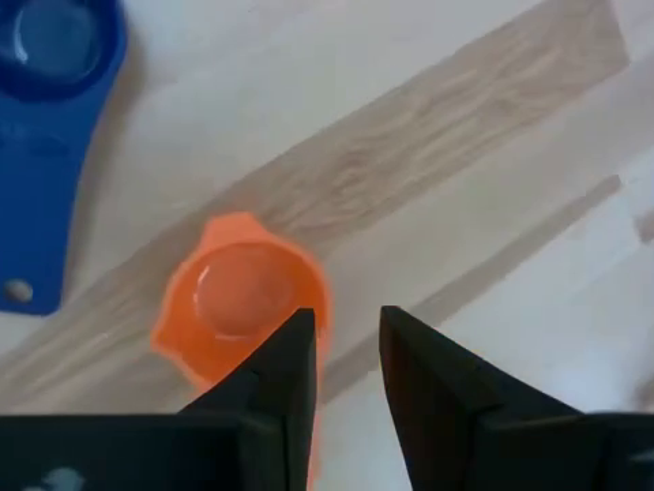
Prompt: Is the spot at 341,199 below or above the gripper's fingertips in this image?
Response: above

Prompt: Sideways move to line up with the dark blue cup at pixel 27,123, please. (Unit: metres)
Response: 0.101m left

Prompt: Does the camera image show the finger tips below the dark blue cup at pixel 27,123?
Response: yep

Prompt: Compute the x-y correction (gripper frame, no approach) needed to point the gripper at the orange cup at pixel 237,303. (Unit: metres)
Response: 0.038m left, then 0.027m down

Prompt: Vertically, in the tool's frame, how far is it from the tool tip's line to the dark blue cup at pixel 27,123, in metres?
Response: 0.046m up

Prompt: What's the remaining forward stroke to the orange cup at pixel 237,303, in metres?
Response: 0.065m

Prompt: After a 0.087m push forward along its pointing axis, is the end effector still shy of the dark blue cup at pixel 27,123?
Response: nope

